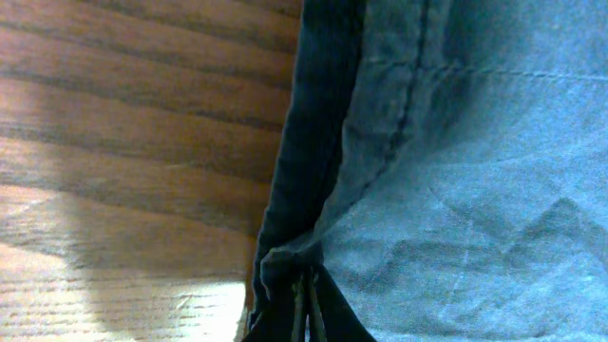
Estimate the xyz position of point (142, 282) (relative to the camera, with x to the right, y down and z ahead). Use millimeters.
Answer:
(-45, 31, 84)

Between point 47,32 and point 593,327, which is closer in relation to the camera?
point 47,32

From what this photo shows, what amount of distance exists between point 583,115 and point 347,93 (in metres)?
0.083

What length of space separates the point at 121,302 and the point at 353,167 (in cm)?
7.5

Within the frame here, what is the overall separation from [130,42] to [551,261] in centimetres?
16.3

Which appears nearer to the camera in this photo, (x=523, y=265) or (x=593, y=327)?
(x=523, y=265)

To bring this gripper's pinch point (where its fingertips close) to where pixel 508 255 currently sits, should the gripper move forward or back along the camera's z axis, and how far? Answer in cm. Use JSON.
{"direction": "forward", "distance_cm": 2.1}

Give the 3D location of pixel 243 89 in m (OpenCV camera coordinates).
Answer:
(-0.016, -0.021, 0.078)

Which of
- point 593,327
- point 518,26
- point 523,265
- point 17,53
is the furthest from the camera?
point 593,327

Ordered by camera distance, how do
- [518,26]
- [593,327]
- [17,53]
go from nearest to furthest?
1. [17,53]
2. [518,26]
3. [593,327]

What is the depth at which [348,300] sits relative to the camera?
107 millimetres

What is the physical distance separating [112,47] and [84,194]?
35mm

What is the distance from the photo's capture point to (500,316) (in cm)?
13.0

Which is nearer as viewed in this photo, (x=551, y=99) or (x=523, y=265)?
(x=551, y=99)

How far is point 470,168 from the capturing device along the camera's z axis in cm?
10.0

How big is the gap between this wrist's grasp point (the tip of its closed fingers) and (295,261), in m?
0.007

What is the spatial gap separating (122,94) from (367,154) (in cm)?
6.5

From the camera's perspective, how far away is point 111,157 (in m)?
0.074

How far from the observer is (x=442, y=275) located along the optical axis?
11.2cm

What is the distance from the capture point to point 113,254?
80 millimetres

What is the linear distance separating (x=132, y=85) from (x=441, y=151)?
0.286 ft

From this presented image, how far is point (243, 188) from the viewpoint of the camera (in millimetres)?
85

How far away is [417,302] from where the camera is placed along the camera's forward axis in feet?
0.377

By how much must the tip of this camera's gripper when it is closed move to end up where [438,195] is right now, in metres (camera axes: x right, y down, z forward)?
(0.044, -0.026, 0.005)

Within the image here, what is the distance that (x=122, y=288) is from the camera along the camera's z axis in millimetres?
83

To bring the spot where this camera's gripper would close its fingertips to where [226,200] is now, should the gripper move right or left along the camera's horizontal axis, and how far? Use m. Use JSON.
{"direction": "left", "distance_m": 0.021}

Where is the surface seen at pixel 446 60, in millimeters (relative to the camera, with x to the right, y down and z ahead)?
(40, -32, 88)
